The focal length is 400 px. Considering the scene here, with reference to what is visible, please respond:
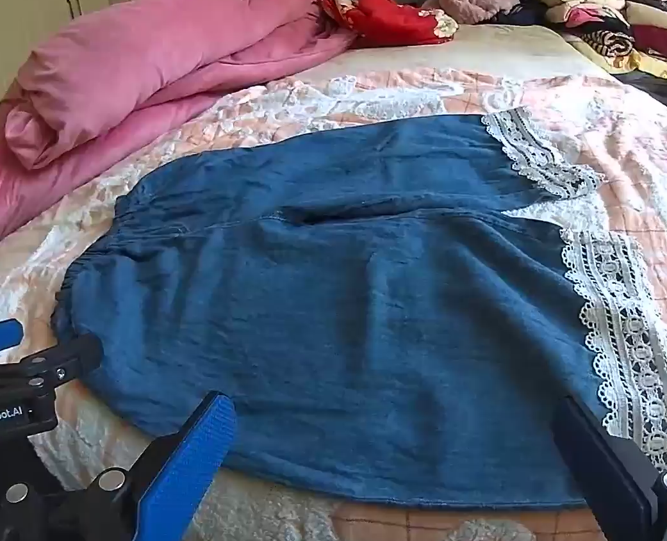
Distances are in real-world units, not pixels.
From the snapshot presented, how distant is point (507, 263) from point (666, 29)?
174.4 cm

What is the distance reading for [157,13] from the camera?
21.31 inches

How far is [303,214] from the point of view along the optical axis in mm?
326

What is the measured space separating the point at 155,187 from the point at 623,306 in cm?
48.1

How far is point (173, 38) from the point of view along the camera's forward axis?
1.876 feet

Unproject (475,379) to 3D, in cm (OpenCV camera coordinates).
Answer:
(7.8, 6.1, 20.2)

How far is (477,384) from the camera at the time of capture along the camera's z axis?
20.0 cm

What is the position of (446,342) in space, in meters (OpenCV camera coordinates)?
(0.066, 0.042, 0.223)

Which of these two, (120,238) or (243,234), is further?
(120,238)

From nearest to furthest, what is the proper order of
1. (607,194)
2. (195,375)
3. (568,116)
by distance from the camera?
1. (195,375)
2. (607,194)
3. (568,116)

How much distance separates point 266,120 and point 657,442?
623 mm

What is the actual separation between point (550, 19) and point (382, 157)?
1.630 metres

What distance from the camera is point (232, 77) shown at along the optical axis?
77.2cm

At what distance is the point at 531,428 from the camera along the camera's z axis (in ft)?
0.575

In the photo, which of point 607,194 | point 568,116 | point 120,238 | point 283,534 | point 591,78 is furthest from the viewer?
point 591,78

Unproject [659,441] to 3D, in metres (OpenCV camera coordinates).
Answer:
(0.169, 0.091, 0.139)

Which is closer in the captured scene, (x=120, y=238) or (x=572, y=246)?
(x=572, y=246)

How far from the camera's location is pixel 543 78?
0.646m

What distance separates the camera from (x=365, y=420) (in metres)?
0.202

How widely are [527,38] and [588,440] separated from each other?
1.419 m

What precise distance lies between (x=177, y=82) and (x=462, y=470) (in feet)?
2.595

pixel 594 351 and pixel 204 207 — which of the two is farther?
pixel 204 207

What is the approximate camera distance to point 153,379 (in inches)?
9.68
